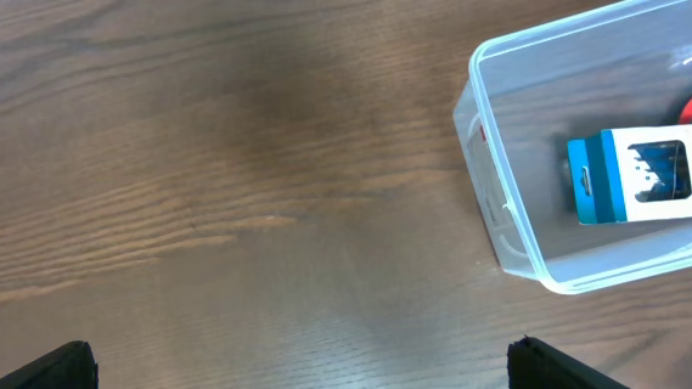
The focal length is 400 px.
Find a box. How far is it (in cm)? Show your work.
Position in the image: (641, 180)
Edge pixels: (635, 128), (642, 220)
Size in pixels = √((642 - 635)² + (220 - 128)²) = 92 px
Real size ≈ 7.6 cm
Depth = focal length × real size / size in pixels = 400 × 7.6 / 92 = 33.0 cm
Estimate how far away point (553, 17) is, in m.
0.383
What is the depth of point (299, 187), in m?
0.380
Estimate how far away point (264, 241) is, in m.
0.376
